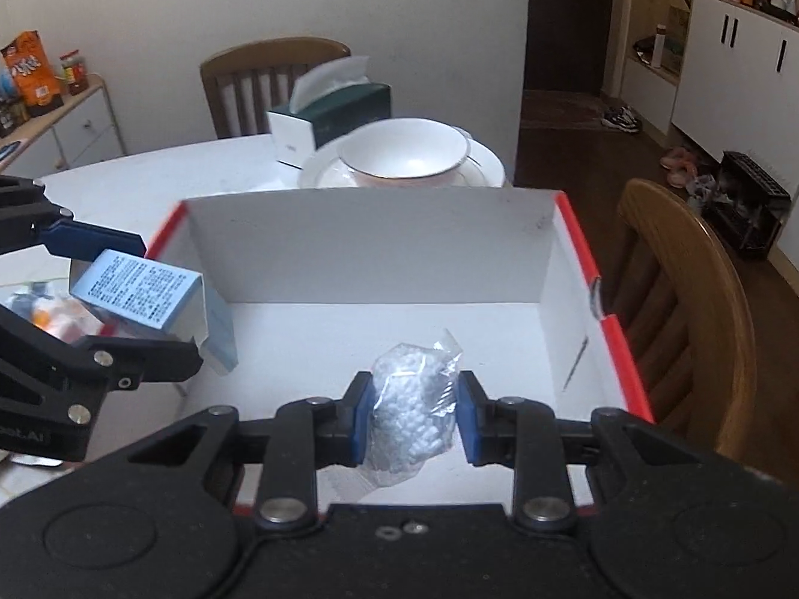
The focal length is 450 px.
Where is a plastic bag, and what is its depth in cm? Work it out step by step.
Position in the image: (414, 380)
Edge pixels: (404, 480), (420, 347)
Size in pixels = sqrt((420 - 404)^2 + (480 - 347)^2) = 134 px
Physical size ≈ 4.2 cm
Depth = focal length * physical size / size in pixels = 450 * 4.2 / 134 = 14.1 cm
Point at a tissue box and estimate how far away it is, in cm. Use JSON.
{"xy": [348, 108], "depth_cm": 51.8}
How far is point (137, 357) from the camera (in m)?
0.135
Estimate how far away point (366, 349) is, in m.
0.330
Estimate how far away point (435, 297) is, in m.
0.358
